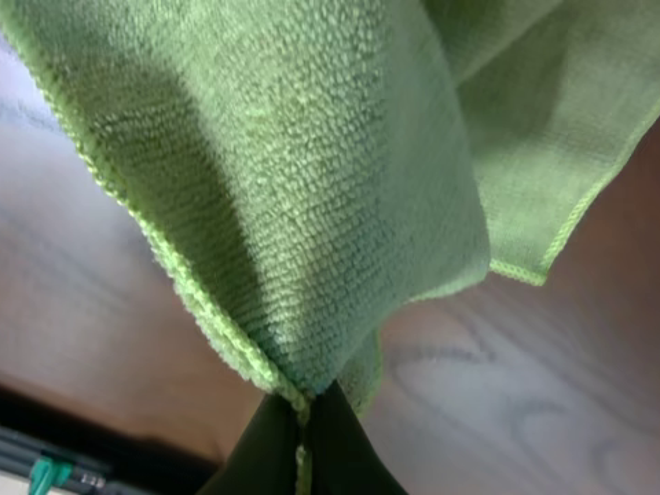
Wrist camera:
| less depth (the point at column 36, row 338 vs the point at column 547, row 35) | the point at column 547, row 35 |
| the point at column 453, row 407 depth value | 276 mm |
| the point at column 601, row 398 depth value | 272 mm |
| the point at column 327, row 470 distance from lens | 62 mm |
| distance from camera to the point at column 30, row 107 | 157 mm |
